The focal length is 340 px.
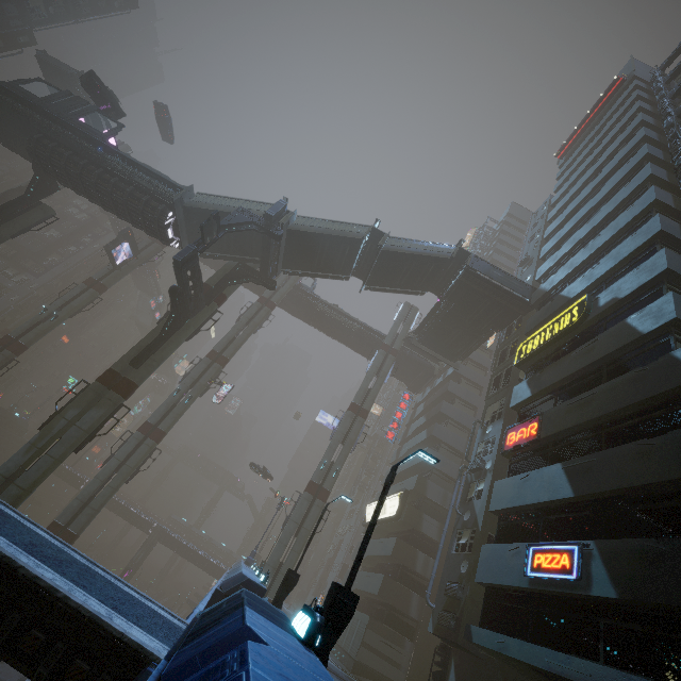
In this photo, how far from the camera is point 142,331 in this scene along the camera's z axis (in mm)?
72250

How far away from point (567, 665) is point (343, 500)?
221ft

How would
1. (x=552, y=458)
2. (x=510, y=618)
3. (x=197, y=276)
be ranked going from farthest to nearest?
(x=197, y=276), (x=552, y=458), (x=510, y=618)

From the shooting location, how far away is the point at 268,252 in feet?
83.7

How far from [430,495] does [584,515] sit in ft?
74.1

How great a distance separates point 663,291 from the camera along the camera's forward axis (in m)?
13.5

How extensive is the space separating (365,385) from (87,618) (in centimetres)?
3059

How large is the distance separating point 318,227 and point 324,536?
62970 millimetres

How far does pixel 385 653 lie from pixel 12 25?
7183cm

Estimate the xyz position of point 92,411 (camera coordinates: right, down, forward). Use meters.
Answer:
(-14.68, 4.18, 20.12)

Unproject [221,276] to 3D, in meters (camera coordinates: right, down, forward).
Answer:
(-9.57, -5.19, 27.45)

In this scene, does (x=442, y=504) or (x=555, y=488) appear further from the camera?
(x=442, y=504)

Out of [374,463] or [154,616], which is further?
[374,463]

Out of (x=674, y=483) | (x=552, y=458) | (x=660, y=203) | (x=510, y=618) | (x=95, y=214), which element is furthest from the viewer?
(x=95, y=214)

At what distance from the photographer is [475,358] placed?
139 feet

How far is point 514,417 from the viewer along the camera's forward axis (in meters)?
22.7

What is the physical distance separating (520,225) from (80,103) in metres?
63.3

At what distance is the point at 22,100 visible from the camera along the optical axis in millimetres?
23797

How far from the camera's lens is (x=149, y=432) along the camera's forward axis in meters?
30.0

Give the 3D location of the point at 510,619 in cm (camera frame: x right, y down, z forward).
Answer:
(599, 986, 1202)

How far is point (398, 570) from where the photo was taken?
2917 cm

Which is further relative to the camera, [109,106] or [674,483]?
[109,106]

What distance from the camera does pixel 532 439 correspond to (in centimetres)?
1560
